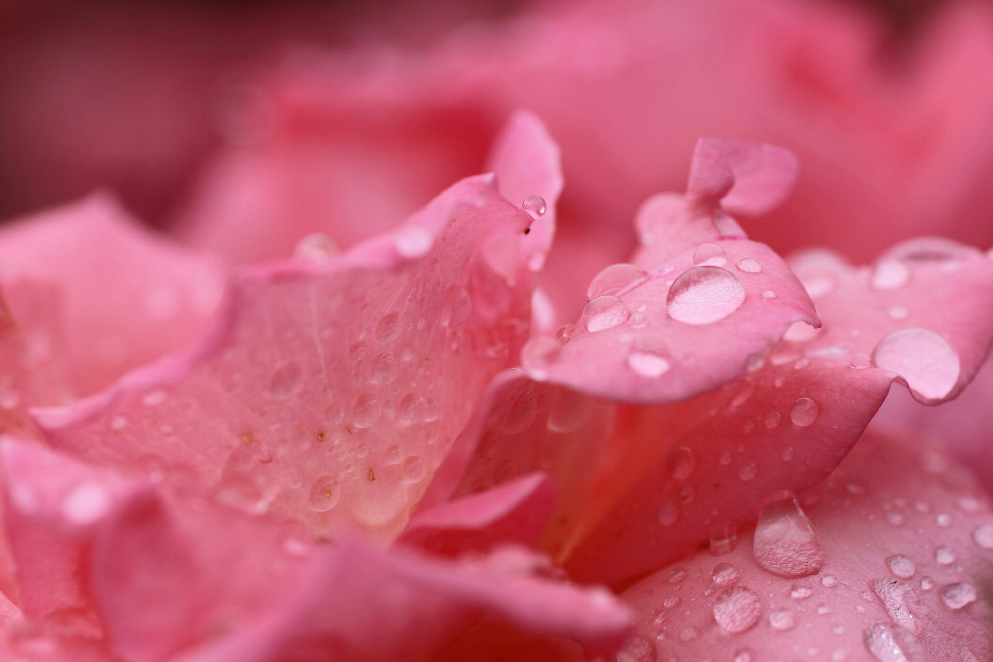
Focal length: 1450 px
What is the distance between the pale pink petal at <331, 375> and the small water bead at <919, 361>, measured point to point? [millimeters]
34

